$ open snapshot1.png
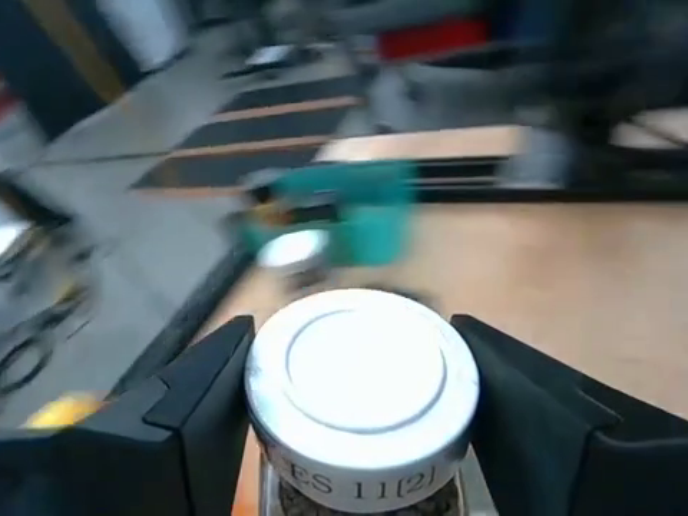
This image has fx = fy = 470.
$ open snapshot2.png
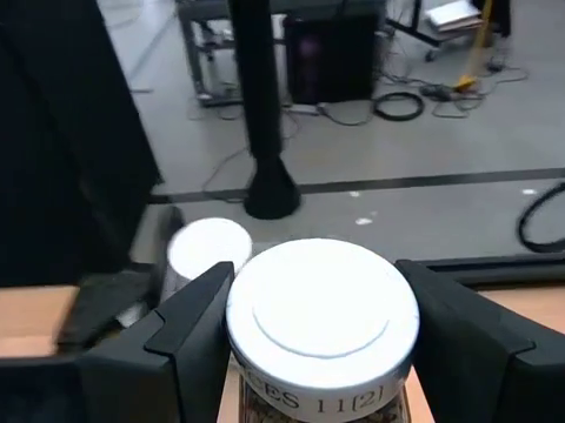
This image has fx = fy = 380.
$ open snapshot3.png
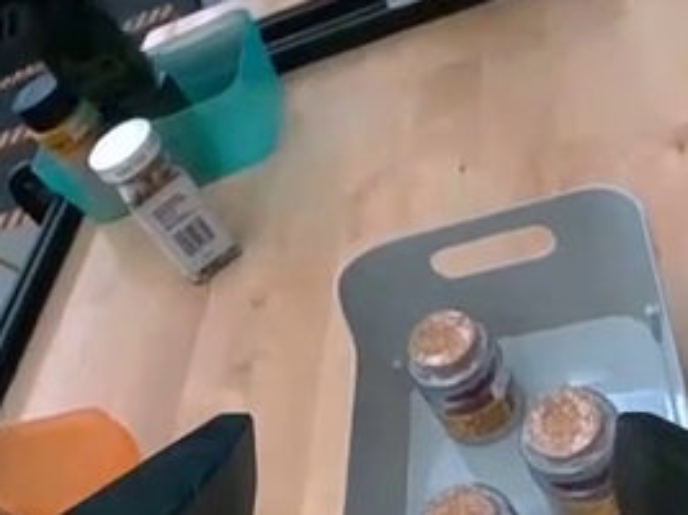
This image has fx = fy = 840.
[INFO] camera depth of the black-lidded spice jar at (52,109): 0.62 m.
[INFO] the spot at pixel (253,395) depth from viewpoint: 0.47 m.
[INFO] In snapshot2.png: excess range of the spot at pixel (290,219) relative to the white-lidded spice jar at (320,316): 1.50 m.
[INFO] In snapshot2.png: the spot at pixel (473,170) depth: 1.73 m.
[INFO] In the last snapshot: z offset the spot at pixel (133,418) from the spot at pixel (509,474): 0.14 m.
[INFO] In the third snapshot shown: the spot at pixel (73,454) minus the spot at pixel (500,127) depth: -0.11 m.
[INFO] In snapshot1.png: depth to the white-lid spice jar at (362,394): 0.08 m.
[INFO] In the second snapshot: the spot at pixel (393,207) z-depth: 1.60 m.
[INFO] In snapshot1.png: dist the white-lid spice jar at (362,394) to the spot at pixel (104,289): 2.55 m.
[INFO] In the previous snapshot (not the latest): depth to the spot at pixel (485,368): 0.06 m.
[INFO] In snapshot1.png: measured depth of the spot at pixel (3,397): 1.88 m.
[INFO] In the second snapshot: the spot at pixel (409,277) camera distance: 0.09 m.
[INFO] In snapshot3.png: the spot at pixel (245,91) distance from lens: 0.62 m.
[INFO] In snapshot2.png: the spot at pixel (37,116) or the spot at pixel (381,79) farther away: The spot at pixel (381,79).
